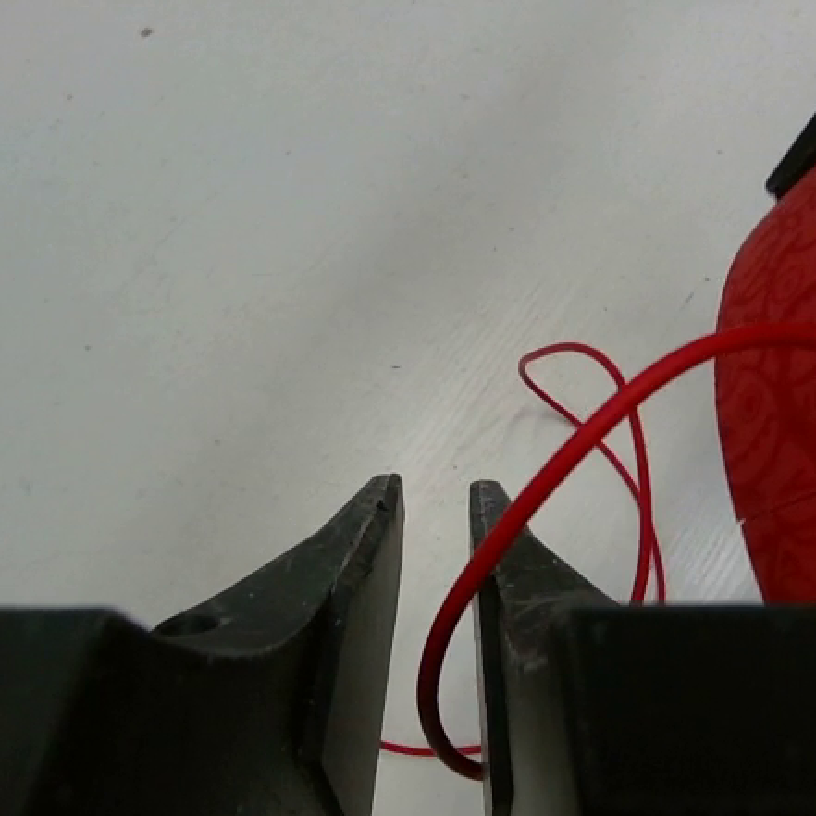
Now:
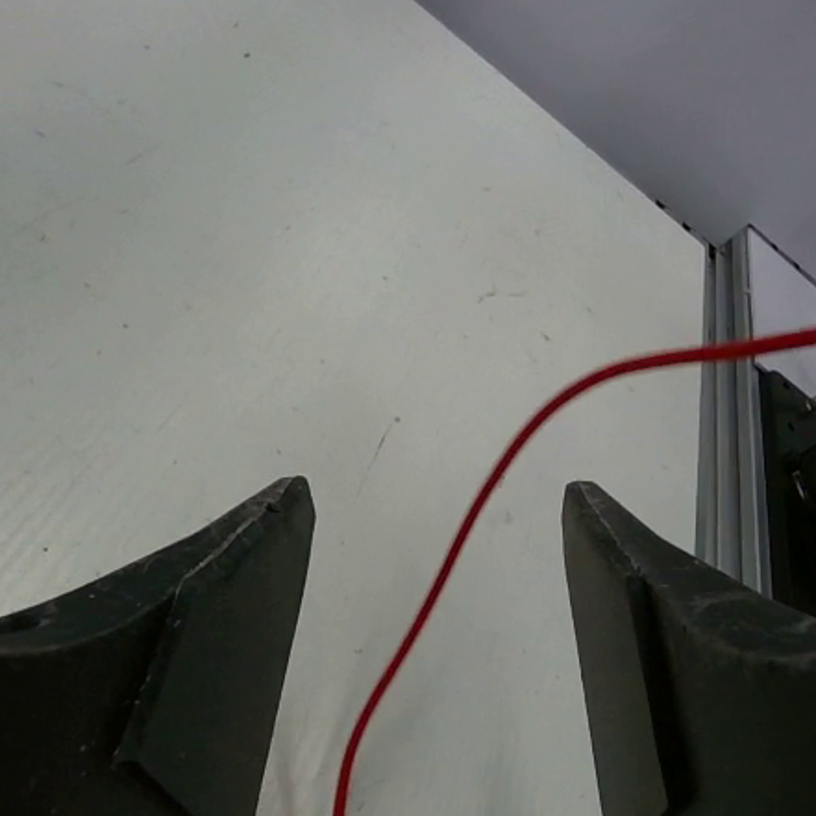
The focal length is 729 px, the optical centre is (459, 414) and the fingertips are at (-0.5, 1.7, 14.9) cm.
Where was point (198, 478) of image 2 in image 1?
[549, 329]
